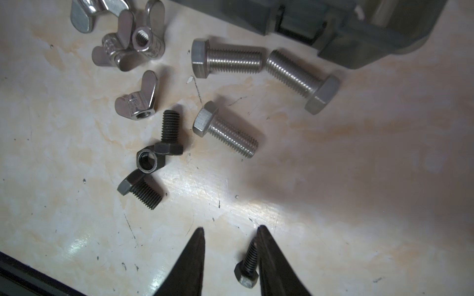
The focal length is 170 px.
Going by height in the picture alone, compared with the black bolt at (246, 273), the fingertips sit higher.
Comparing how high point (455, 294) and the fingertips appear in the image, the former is lower.
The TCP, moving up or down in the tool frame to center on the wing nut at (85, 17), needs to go 5 inches up.
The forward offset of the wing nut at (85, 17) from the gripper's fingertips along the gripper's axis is 4 inches.
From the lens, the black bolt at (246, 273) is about 5 inches away.
